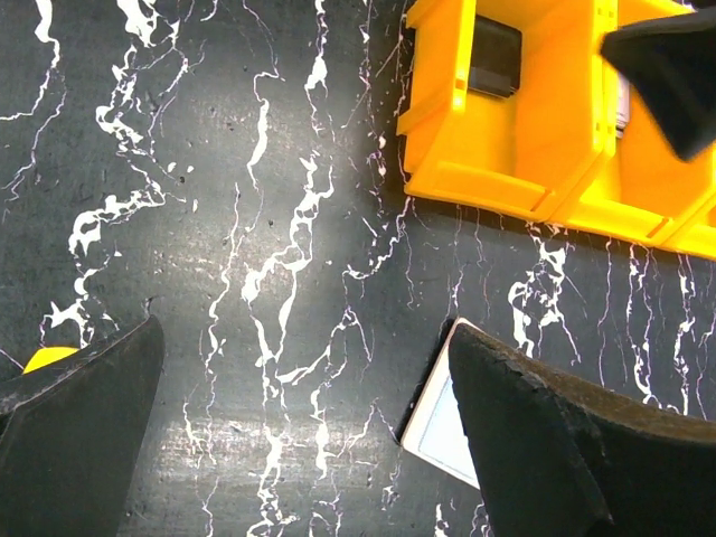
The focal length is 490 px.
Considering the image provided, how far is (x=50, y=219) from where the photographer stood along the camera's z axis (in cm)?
26.7

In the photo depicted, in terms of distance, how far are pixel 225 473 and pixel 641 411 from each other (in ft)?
0.873

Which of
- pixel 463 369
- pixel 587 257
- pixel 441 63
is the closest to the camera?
pixel 463 369

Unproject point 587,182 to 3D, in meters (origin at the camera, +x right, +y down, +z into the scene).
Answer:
(0.161, -0.060, 0.357)

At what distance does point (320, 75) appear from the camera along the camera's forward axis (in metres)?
0.350

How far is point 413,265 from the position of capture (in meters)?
0.366

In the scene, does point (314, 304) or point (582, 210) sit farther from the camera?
point (582, 210)

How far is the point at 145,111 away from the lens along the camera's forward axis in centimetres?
29.7

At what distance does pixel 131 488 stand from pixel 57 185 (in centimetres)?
18.5

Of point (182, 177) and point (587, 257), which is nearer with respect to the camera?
point (182, 177)

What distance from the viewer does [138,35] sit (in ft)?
0.982

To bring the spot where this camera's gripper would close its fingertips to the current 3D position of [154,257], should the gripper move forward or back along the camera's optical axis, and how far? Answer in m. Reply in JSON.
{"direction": "forward", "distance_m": 0.142}

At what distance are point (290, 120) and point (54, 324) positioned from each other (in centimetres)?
20.1

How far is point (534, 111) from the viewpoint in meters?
0.399

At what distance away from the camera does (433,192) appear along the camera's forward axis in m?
0.337

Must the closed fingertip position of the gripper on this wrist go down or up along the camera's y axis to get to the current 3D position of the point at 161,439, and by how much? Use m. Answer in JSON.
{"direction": "down", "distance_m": 0.084}

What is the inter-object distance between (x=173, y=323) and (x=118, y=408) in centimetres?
18.9

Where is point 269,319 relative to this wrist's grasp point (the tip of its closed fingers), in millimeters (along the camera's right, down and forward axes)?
(-42, 14, 167)

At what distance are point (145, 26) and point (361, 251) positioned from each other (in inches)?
8.16

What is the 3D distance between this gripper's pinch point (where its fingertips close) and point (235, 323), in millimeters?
171

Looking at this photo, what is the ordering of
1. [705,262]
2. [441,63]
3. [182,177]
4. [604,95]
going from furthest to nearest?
[705,262] > [604,95] > [441,63] > [182,177]

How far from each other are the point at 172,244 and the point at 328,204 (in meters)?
0.110

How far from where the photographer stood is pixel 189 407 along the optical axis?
0.948 feet

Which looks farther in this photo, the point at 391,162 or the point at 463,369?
the point at 391,162

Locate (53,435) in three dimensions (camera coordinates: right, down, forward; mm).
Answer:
(-55, 30, 81)

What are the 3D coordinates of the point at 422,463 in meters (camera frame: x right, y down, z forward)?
(0.046, 0.140, 0.351)

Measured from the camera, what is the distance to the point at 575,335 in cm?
42.4
